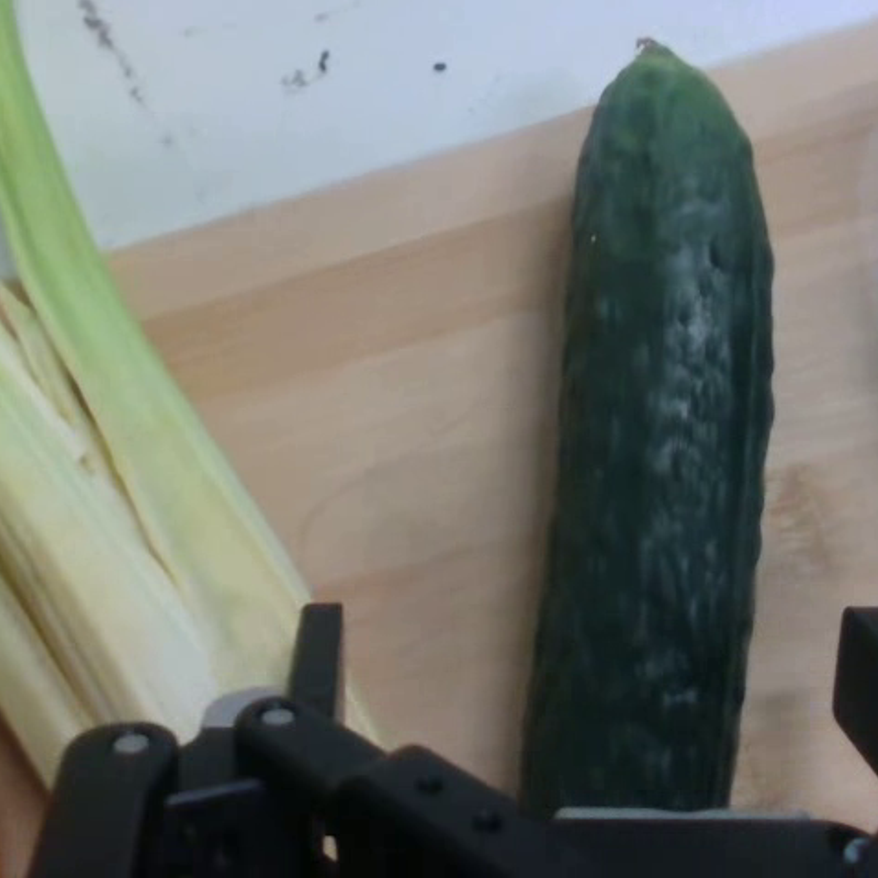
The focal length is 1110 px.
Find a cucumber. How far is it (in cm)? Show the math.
Position in the image: (665, 405)
Edges: (559, 425), (766, 444)
Span in pixels = sqrt((766 - 559)^2 + (444 - 425)^2) = 208 px
Actual span: about 3.7 cm
Depth = focal length * actual span / span in pixels = 1110 * 3.7 / 208 = 19.7 cm
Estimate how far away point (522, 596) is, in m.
0.229
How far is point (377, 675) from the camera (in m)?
0.230
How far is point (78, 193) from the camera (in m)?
0.286
